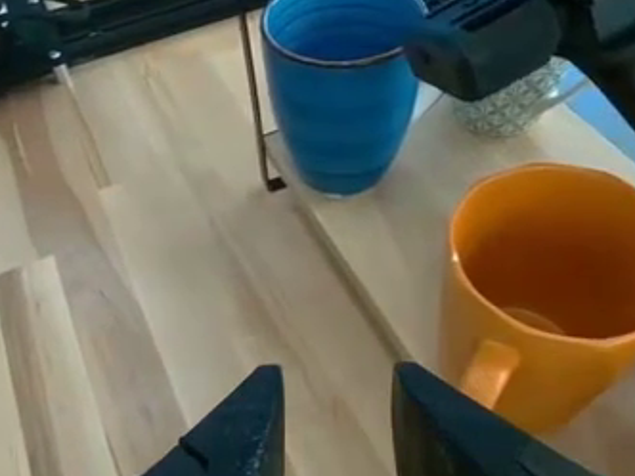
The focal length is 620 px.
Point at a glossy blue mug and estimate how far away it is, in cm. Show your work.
Pixel: (339, 21)
Opposite edges: (268, 86), (417, 86)
Size in pixels = 417 − 268 = 149 px
Actual size ≈ 7.8 cm
Distance = focal length × actual size ÷ size in pixels = 620 × 7.8 ÷ 149 = 32.5 cm
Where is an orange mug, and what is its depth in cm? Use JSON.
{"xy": [569, 280], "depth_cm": 28.5}
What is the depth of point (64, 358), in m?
0.383
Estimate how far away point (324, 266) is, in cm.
41.3
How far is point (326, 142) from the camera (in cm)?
34.1
